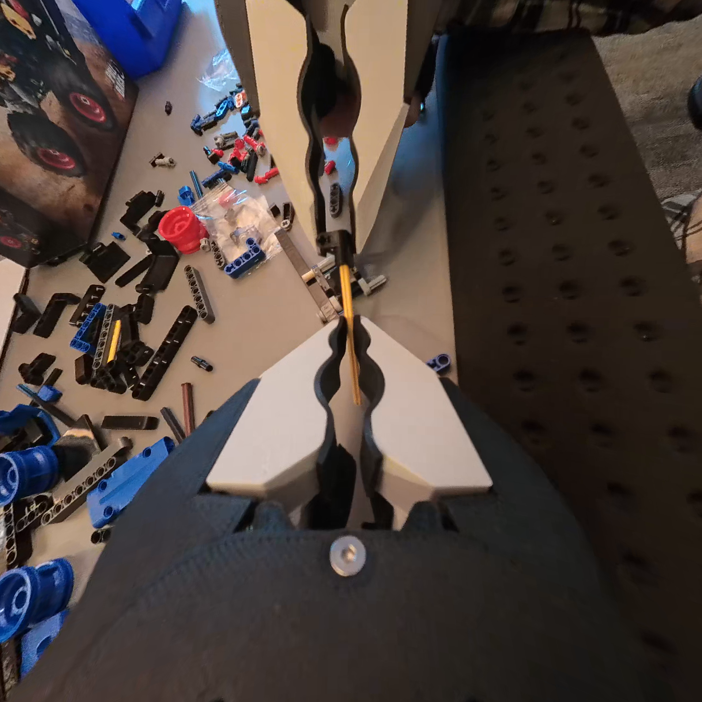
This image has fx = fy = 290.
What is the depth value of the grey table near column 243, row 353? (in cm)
From where the picture was taken, the grey table near column 243, row 353 is about 19.4 centimeters away.
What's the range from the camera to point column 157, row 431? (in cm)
In camera coordinates, point column 157, row 431 has a depth of 18.9 centimeters.
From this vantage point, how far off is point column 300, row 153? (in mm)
The z-distance from the camera to point column 300, row 153 is 134 millimeters.
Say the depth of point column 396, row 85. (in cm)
Point column 396, row 85 sits 12.2 centimeters from the camera.
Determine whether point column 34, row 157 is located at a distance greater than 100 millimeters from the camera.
Yes
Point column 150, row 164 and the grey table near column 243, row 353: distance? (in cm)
Taking depth into account, point column 150, row 164 and the grey table near column 243, row 353 are 26.2 centimeters apart.
